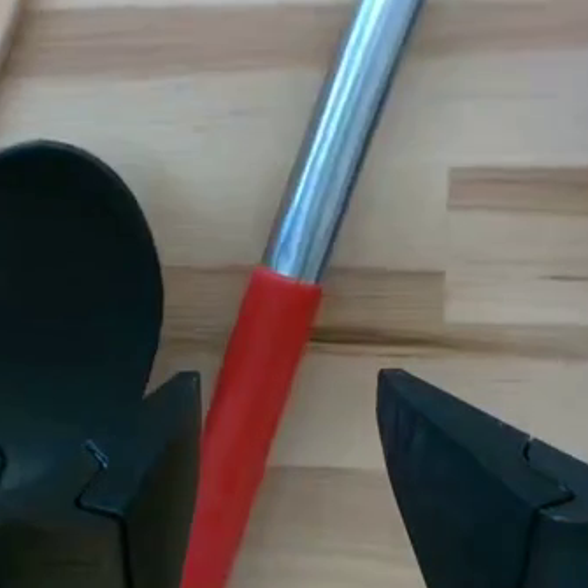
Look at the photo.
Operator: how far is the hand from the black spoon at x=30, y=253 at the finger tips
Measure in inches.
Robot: 3.0
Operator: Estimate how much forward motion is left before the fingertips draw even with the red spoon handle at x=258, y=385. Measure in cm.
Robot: 3.6
